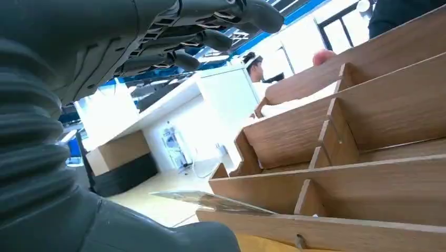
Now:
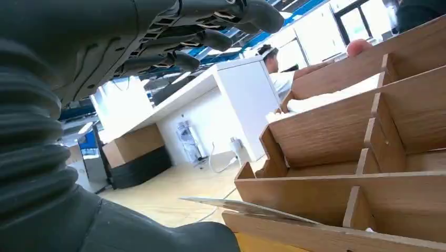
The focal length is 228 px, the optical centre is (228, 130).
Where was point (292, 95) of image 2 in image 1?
[266, 101]
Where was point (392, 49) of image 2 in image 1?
[348, 59]
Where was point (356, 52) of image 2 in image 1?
[319, 62]
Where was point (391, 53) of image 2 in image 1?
[348, 63]
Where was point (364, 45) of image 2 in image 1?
[326, 56]
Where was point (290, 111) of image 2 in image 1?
[263, 115]
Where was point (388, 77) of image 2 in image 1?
[343, 85]
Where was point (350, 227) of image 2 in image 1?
[299, 214]
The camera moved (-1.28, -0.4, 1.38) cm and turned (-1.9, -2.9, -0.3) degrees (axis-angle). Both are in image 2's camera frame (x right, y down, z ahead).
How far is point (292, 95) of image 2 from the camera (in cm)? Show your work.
Same point in image 1: (266, 101)
Lens distortion: small
With the camera's turn undone = (266, 101) rotated by (1.9, 2.9, 0.3) degrees = (278, 93)
Parallax in x = 278 − 292 = -14 px
Pixels from centre = 278 − 228 = 50 px
Depth = (focal length × move right − pixels from centre × move ahead) ÷ parallax = (228 × (-1.28) − 50 × 1.38) ÷ (-14) = (-291.84 − 69) ÷ (-14) = -360.84 ÷ (-14) = 25.8 cm
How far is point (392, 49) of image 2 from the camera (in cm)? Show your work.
Same point in image 1: (348, 59)
Lens distortion: small
With the camera's turn undone = (348, 59) rotated by (1.9, 2.9, 0.3) degrees = (365, 49)
Parallax in x = 365 − 392 = -27 px
Pixels from centre = 365 − 228 = 137 px
Depth = (focal length × move right − pixels from centre × move ahead) ÷ parallax = (228 × (-1.28) − 137 × 1.38) ÷ (-27) = (-291.84 − 189.06) ÷ (-27) = -480.9 ÷ (-27) = 17.8 cm
